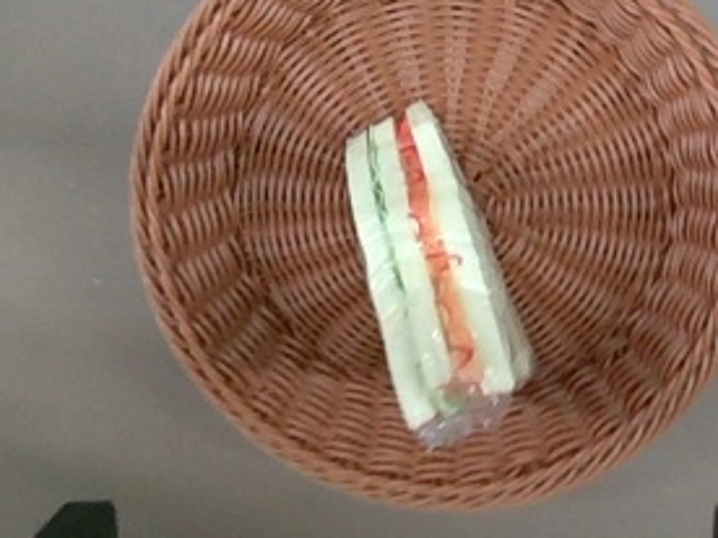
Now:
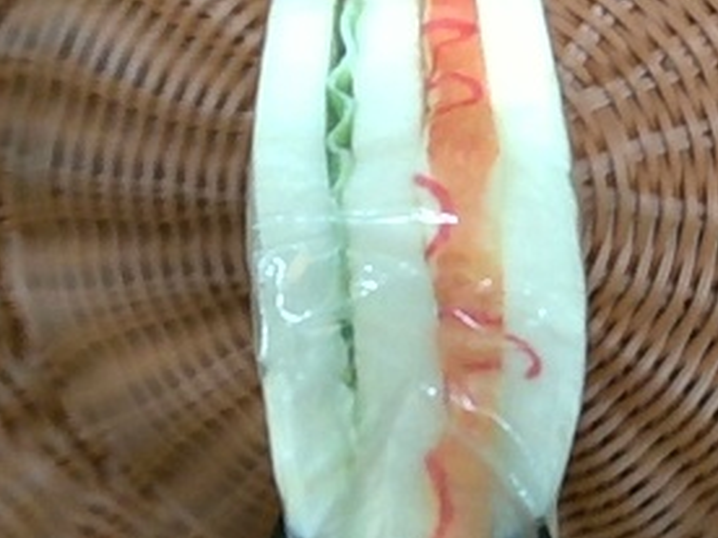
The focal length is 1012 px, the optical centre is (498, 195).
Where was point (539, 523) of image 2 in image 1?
on the gripper
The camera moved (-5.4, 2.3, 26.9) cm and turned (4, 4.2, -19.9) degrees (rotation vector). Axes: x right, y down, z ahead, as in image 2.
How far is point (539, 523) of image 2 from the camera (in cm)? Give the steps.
In image 1: it moves with the camera, so can't triangulate
Estimated depth ~ 13.7 cm
